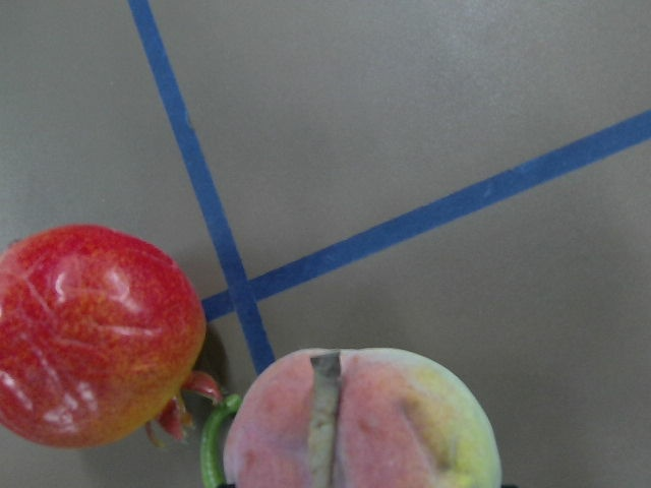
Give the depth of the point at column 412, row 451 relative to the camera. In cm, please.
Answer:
I'd say 12 centimeters.
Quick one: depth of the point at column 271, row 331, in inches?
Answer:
It's 8 inches away.
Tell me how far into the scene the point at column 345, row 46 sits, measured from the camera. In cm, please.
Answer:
20 centimeters from the camera.
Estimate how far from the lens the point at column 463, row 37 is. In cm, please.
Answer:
Depth: 19 centimeters.
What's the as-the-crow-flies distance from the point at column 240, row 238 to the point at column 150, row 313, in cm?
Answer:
Approximately 6 centimeters.
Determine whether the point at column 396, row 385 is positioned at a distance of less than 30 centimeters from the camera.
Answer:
yes
